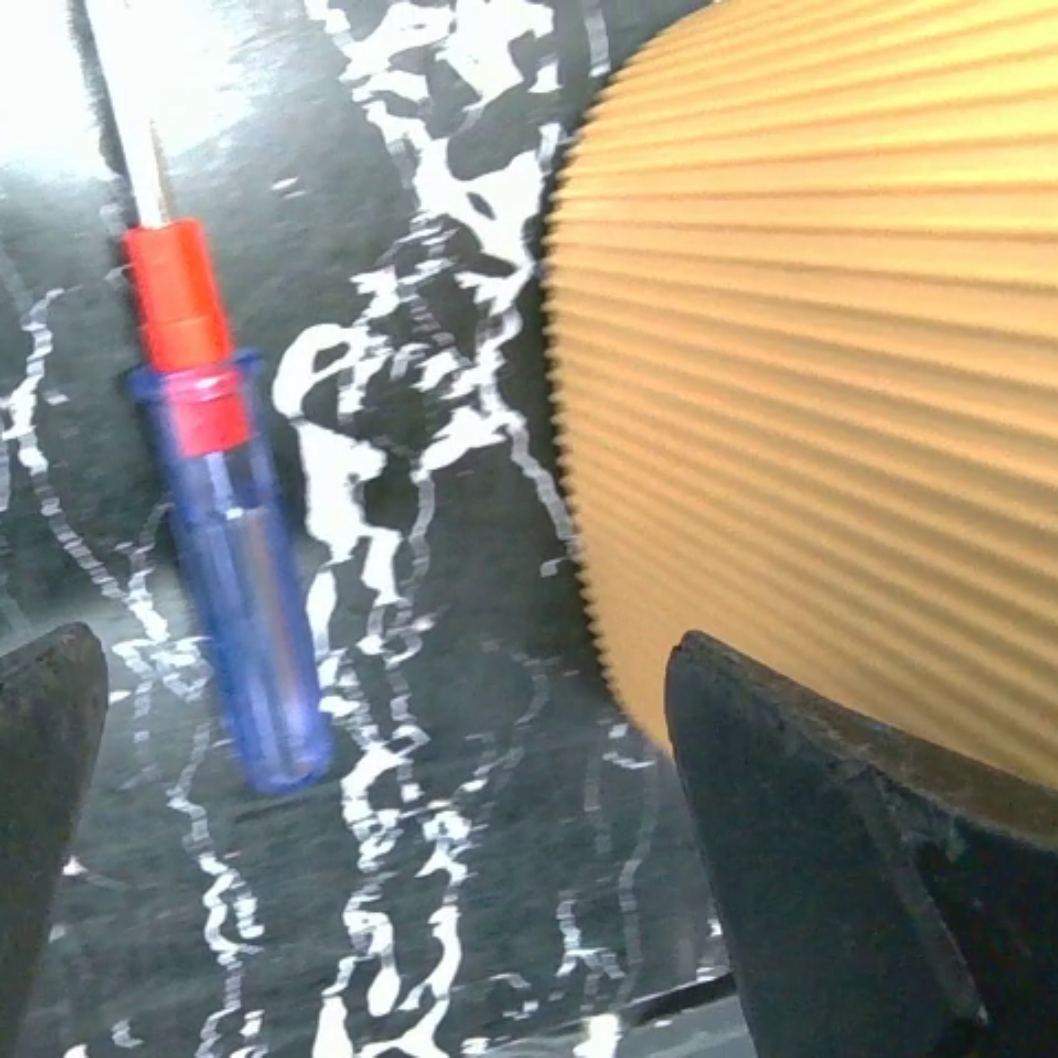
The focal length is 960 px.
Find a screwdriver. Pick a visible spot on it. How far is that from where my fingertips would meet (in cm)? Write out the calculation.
Where the fingertips would meet: pixel (382, 652), depth ≈ 14.9 cm
Screwdriver: pixel (197, 380), depth ≈ 17.1 cm
Ahead = object depth - fingertip depth = 17.1 - 14.9 = 2.2 cm
Right of the fingertips ≈ -3.4 cm
Down from the fingertips ≈ -4.6 cm
Total distance = sqrt(ahead^2 + right^2 + down^2) = sqrt(2.2^2 + (-3.4)^2 + (-4.6)^2) = 6.1 cm
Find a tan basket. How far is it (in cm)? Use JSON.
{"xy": [948, 230], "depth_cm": 12.7}
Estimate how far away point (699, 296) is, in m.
0.17
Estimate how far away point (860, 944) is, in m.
0.09
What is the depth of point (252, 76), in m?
0.18
